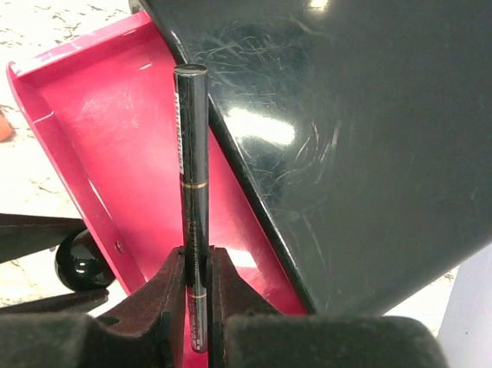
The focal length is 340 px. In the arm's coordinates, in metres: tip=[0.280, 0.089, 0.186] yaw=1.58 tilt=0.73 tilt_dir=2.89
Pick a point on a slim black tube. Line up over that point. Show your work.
Slim black tube: at (190, 77)
Where the gripper would land: (203, 254)
Offset right in the picture ≈ -0.011 m
Offset up in the picture ≈ 0.063 m
Picture right, in the arm's axes = (cos(yaw), sin(yaw)) = (cos(1.58), sin(1.58)) = (-0.009, 1.000)
Picture up, in the arm's axes = (-sin(yaw), cos(yaw)) = (-1.000, -0.009)
Move = offset right * picture right + offset up * picture up = -0.011 * (-0.009, 1.000) + 0.063 * (-1.000, -0.009) = (-0.063, -0.012) m
Target = tip + move = (0.280, 0.089) + (-0.063, -0.012) = (0.217, 0.077) m
Length of the move = sqrt((-0.063)^2 + (-0.012)^2) = 0.064 m
Lined up already (within 0.02 m)? 0.064 >= 0.02, so no
